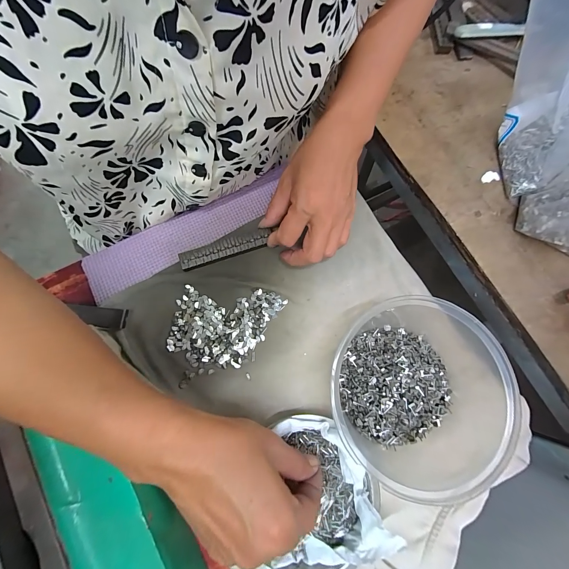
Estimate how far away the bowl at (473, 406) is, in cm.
23.2
